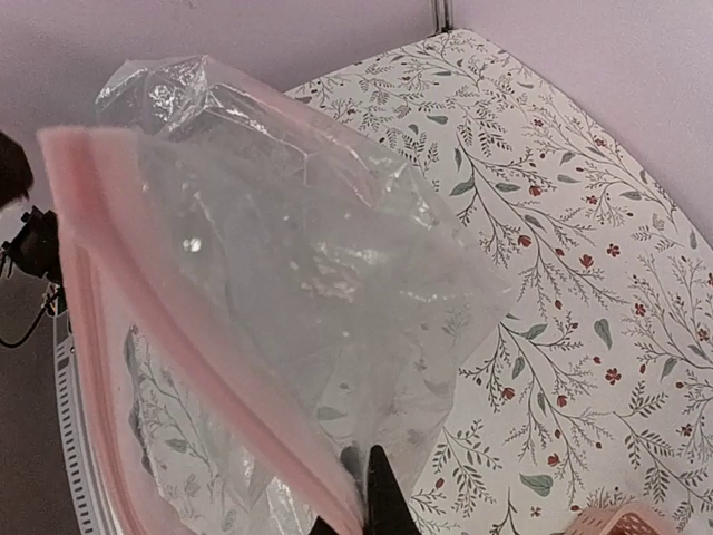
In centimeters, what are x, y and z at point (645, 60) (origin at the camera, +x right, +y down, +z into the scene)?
(34.7, -24.7, 32.1)

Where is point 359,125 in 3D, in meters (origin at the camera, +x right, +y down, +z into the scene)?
(0.001, -0.200, 0.521)

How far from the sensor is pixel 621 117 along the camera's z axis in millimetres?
409

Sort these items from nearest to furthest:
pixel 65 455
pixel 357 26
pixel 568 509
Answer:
pixel 568 509
pixel 65 455
pixel 357 26

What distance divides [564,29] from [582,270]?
1.151ft

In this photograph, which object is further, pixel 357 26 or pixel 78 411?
pixel 357 26

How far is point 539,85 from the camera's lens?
0.505m

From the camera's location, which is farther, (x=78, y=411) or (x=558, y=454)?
(x=78, y=411)

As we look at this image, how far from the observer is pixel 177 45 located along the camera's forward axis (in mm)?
494

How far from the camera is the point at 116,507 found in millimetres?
316

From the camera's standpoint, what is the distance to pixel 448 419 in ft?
1.043

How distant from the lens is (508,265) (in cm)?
37.7

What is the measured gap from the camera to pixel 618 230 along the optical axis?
14.51 inches

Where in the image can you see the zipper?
[195,334]

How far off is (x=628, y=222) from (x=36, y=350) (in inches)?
33.87

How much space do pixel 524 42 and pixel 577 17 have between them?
0.445 ft

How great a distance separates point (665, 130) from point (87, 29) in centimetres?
81.8

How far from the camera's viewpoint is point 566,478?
267 mm
